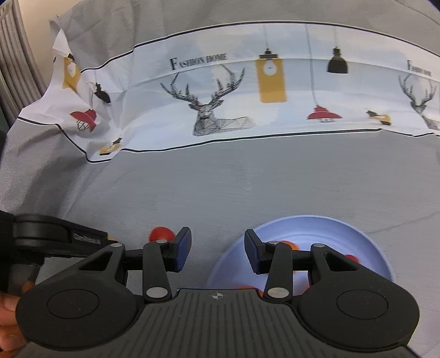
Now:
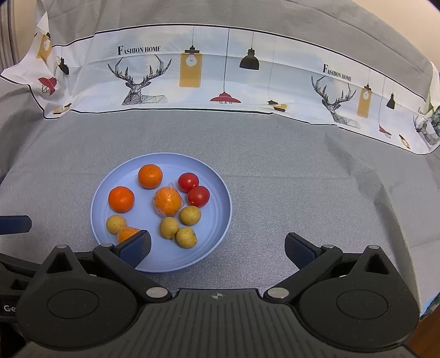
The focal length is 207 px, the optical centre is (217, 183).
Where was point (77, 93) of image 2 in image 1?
[127, 123]
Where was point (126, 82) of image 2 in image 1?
[189, 103]
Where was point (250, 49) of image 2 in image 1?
[335, 49]
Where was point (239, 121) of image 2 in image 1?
[353, 146]
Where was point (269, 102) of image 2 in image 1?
[368, 114]
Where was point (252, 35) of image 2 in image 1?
[334, 31]
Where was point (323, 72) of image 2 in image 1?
[408, 69]
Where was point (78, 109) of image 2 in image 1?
[133, 147]
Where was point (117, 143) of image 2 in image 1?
[206, 198]
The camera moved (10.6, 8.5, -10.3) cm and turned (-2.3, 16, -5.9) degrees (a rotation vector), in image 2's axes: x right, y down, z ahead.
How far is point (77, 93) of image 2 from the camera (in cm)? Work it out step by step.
In image 1: (127, 123)
Lens distortion: too large to triangulate
Depth: about 50.7 cm
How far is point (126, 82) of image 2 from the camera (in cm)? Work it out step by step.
In image 1: (189, 103)
Lens distortion: too large to triangulate
Depth: about 53.0 cm
